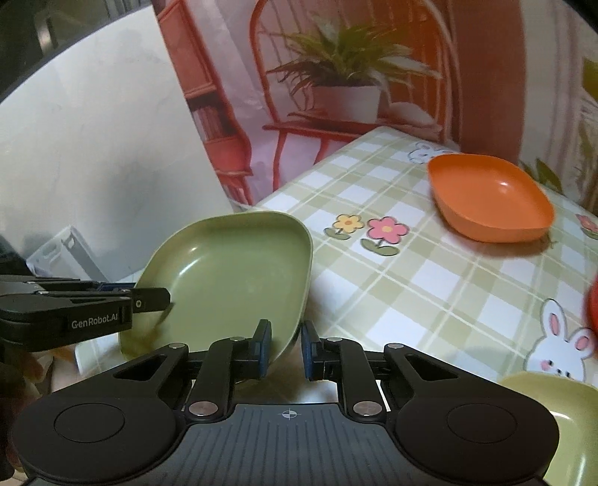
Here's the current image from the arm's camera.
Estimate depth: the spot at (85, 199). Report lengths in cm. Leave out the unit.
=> 85
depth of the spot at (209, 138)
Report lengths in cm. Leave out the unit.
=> 78
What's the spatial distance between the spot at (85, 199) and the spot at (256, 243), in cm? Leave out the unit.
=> 101
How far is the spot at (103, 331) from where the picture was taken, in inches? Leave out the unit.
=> 5
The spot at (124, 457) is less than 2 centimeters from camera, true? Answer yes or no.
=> no
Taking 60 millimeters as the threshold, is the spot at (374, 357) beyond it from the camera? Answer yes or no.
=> yes
